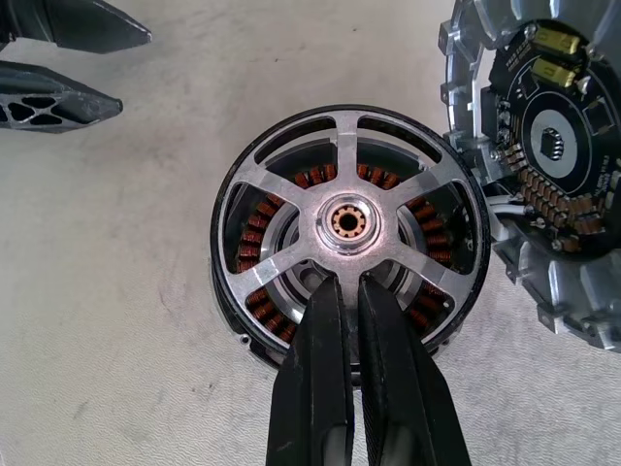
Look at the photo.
Where along the depth axis is the spoked rotor seen at (347, 220), counting from the camera? -> Approx. 10.1 centimetres.
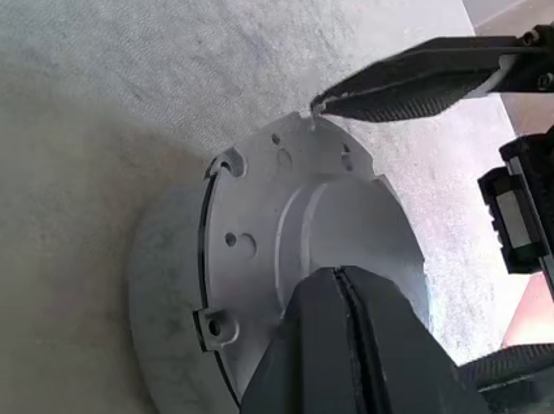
Where along the depth axis is the motor housing seen at (163, 313), counting from the camera? -> Approx. 10.1 centimetres.
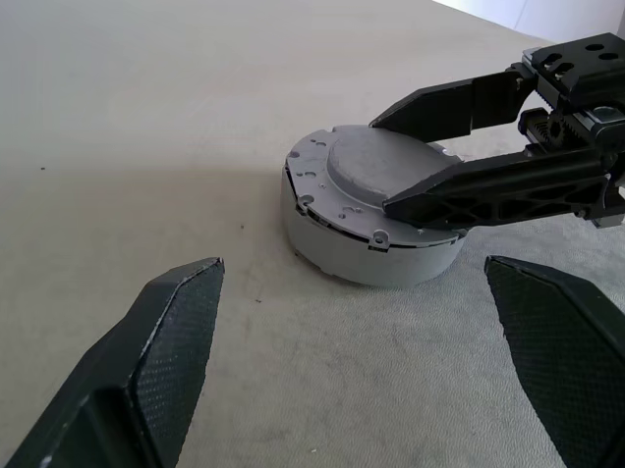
Where along the depth axis is the round grey motor housing seen at (361, 254), counting from the camera? -> Approx. 16.3 centimetres.
